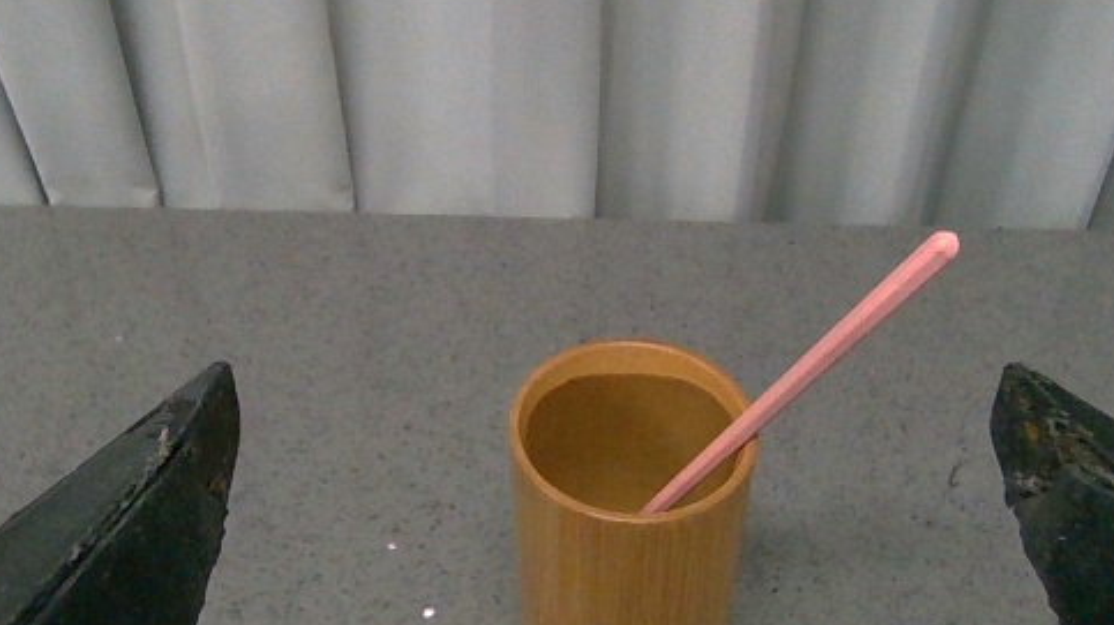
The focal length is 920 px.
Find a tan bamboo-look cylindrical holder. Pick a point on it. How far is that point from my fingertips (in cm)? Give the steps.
Where the fingertips would meet: pixel (594, 388), depth ≈ 10.0 cm
Tan bamboo-look cylindrical holder: pixel (626, 591), depth ≈ 29.1 cm
Ahead = object depth - fingertip depth = 29.1 - 10.0 = 19.1 cm
Right of the fingertips ≈ 2.5 cm
Down from the fingertips ≈ 10.8 cm
Total distance = √(ahead² + right² + down²) = √(19.1² + 2.5² + 10.8²) = 22.1 cm
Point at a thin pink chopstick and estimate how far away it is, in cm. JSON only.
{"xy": [939, 250], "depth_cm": 24.6}
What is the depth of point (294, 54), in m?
0.59
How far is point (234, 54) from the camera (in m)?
0.58
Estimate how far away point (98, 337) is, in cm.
53.6
